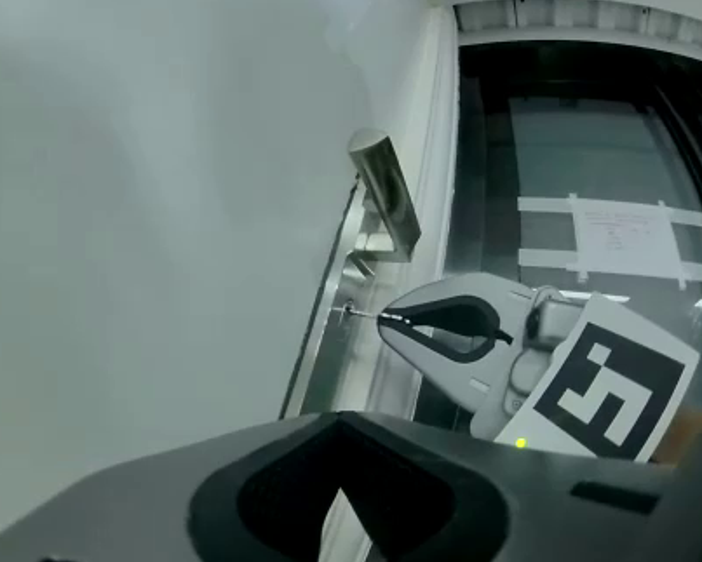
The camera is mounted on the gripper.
depth from camera for the spot at (232, 272)
A) 7.7 cm B) 13.7 cm
B)
Compute the depth of the spot at (319, 225) in camera coordinates.
A) 20.8 cm B) 12.5 cm
A)
dist the spot at (319, 225) to the spot at (324, 373)?
A) 8.3 cm B) 12.2 cm C) 17.8 cm
B)
Say the depth of the spot at (513, 265).
A) 64.1 cm B) 92.4 cm C) 30.9 cm D) 44.5 cm
A)
Roughly how far is the spot at (434, 312) from the spot at (232, 272) in the actual scene?
A) 7.0 cm B) 58.3 cm C) 14.2 cm D) 28.8 cm
C)
